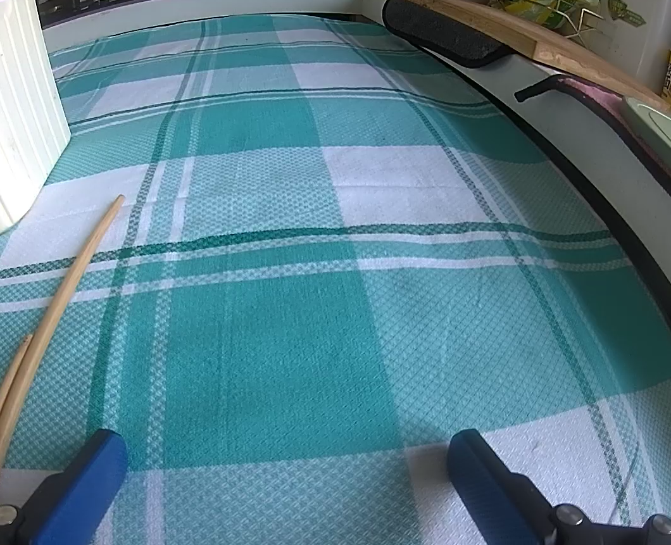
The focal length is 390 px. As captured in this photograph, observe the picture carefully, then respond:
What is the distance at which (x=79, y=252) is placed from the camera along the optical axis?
0.15 meters

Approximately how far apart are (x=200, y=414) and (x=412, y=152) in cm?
18.9

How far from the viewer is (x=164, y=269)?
147 millimetres

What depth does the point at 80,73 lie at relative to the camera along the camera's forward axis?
0.35 m

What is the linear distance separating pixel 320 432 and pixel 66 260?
13.5 cm

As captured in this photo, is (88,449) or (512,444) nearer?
(88,449)

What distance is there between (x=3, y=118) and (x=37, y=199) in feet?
0.19

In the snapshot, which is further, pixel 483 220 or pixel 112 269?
pixel 483 220

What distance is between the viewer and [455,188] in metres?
0.21

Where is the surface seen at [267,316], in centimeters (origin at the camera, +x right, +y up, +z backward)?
(-2.4, -1.6, -13.6)

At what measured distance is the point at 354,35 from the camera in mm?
463

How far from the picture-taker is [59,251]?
150 millimetres

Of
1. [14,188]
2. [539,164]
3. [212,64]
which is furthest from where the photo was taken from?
[212,64]

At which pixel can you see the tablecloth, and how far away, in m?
(324,261), 0.157 m

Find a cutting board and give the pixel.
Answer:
(532,32)

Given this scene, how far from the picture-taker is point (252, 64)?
1.089 ft

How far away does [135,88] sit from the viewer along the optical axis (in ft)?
0.96

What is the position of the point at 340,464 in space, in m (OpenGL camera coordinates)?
(0.002, -0.055, -0.102)

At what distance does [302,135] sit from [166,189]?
90 mm
